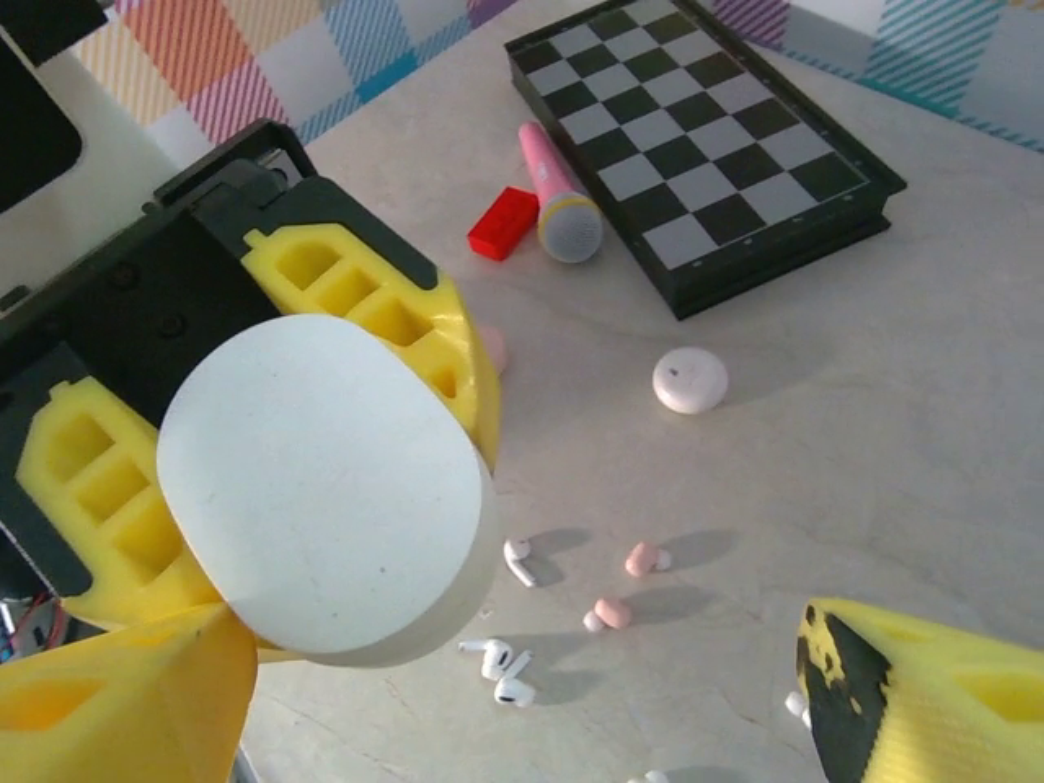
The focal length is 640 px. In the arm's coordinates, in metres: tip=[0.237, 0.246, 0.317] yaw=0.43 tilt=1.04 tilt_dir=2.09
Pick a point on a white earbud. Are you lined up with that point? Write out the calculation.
White earbud: pixel (498, 653)
Spot straight below the gripper: (613, 756)
Offset right in the image ≈ -0.061 m
Offset up in the image ≈ 0.053 m
Image right, in the arm's axes = (cos(yaw), sin(yaw)) = (cos(0.43), sin(0.43)) = (0.909, 0.417)
Image up, in the arm's axes = (-sin(yaw), cos(yaw)) = (-0.417, 0.909)
Move = offset right * image right + offset up * image up = -0.061 * (0.909, 0.417) + 0.053 * (-0.417, 0.909) = (-0.078, 0.023) m
New position = tip + move = (0.237, 0.246) + (-0.078, 0.023) = (0.159, 0.269) m
Length of the move = sqrt((-0.078)^2 + 0.023^2) = 0.081 m
Lined up (within 0.02 m)? 0.081 >= 0.02, so no
